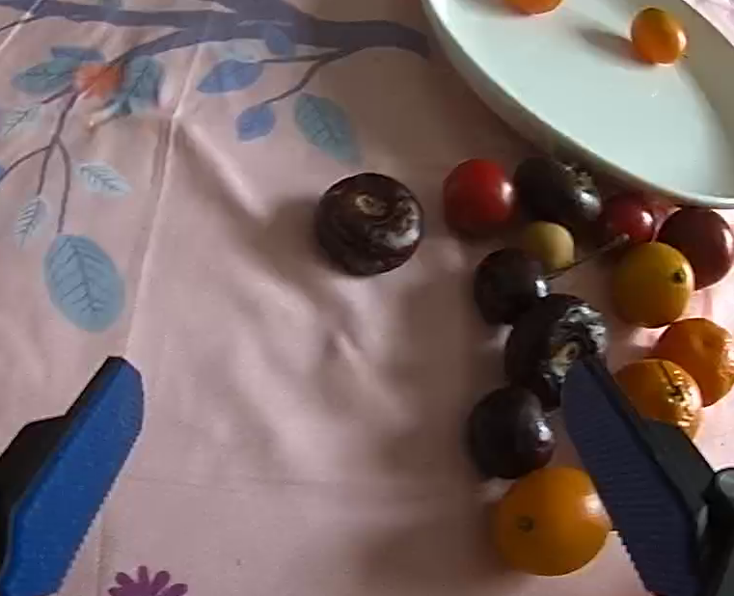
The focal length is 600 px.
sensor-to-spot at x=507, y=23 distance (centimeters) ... 32.5
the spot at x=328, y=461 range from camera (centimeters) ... 18.6
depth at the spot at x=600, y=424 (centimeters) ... 10.2
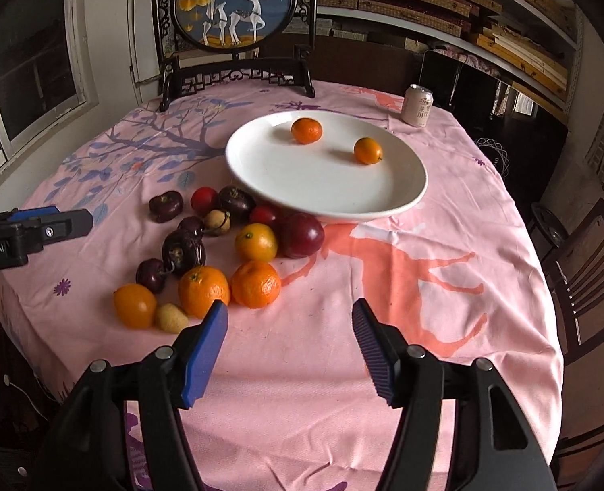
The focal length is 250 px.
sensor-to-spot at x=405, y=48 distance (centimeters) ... 87.8
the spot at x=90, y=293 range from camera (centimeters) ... 17.3
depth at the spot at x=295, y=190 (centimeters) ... 27.5
